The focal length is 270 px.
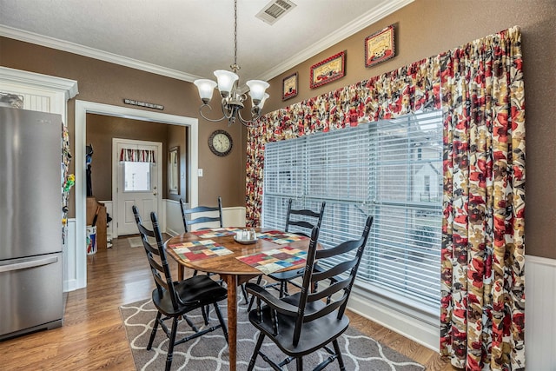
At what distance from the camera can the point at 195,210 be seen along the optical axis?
2756mm

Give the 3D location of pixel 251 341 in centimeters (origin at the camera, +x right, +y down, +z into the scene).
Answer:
(-20, 119, 205)

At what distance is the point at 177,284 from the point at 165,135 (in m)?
4.99

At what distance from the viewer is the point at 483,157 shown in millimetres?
1652

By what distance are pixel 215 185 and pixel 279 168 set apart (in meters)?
1.11

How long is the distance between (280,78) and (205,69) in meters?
1.01

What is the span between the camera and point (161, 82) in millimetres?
3596

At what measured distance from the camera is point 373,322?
234 centimetres

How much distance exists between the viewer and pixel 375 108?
2.32 meters

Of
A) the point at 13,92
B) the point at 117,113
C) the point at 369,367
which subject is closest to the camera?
the point at 369,367

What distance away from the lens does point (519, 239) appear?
1534 millimetres

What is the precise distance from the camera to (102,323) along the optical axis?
7.48 feet

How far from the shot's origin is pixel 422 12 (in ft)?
6.86

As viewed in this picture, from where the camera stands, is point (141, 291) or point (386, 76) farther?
point (141, 291)

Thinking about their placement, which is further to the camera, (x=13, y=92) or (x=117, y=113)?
(x=117, y=113)

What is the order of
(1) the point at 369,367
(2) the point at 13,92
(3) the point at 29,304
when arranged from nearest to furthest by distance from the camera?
1. (1) the point at 369,367
2. (3) the point at 29,304
3. (2) the point at 13,92

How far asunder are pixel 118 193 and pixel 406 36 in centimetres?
592

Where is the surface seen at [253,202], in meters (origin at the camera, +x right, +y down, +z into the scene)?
(-0.35, 0.25, 3.81)

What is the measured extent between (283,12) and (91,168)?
16.5 ft

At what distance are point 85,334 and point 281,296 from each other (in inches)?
63.0

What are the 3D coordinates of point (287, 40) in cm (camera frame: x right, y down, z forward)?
(11, -156, 288)

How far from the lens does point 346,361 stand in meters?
1.81
